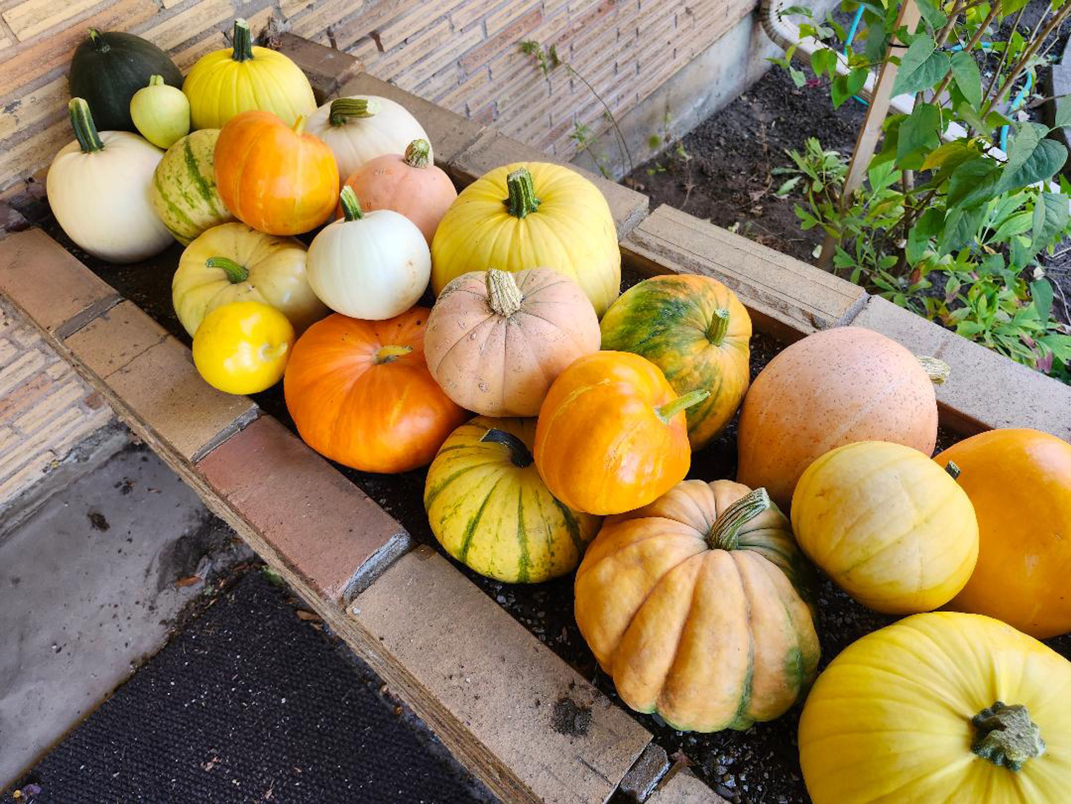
To pick up the pumpkin located at x=701, y=607, how wide is it across?
=> around 7.9 inches
The red brick less wide than 3.3 inches? (Y/N)
=> N
Do you know how wide the yellow pumpkin located at x=886, y=526 is?
=> around 6.2 inches
Could you tell me whether the cream colored pumpkin located at x=508, y=337 would fit into a gap 3 inches wide? (Y/N)
=> N
I'm about to grab the orange pumpkin located at x=368, y=392. How wide is it?
=> around 7.2 inches
